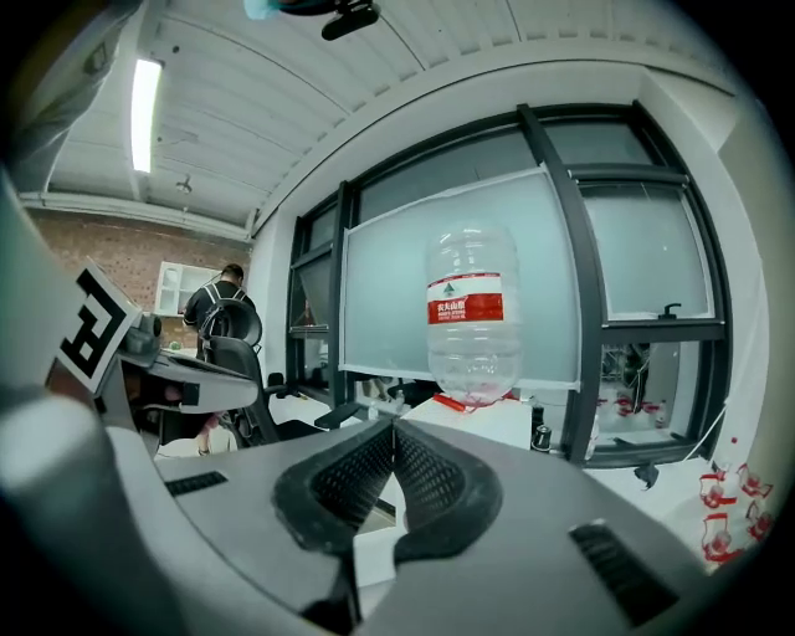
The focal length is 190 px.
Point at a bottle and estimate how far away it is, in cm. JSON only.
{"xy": [470, 326], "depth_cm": 35.9}
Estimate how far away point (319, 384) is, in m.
1.870
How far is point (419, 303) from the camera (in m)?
1.154
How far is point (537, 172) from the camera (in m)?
0.742
